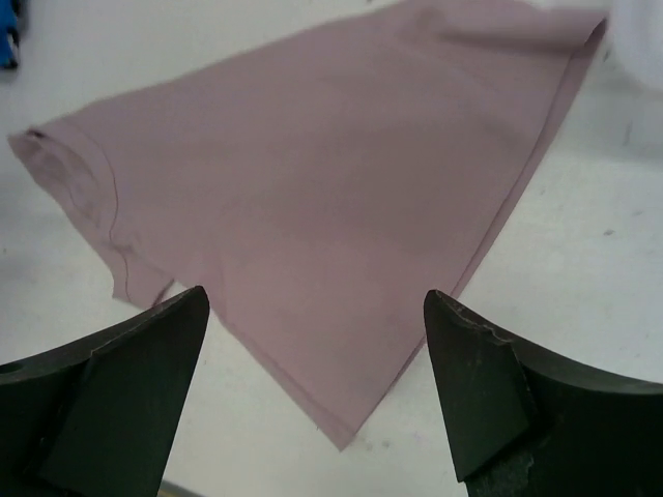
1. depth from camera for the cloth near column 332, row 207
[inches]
Approximately 14.2 in.
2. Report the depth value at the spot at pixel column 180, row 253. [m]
Approximately 0.419 m.
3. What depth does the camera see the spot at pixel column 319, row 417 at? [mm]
Approximately 363 mm.
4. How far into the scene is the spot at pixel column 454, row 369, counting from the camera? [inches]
Approximately 4.5 in.
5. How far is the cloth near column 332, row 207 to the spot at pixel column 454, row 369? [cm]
Approximately 25.8 cm.
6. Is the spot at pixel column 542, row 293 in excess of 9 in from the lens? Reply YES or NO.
YES.
